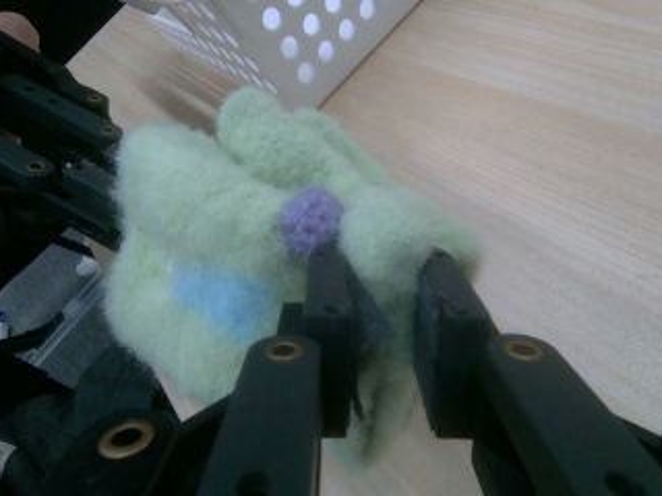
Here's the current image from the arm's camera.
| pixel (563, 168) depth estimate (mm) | 156 |
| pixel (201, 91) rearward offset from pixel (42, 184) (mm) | 172 |
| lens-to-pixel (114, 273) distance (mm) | 135 |
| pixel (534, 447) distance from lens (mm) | 52 |
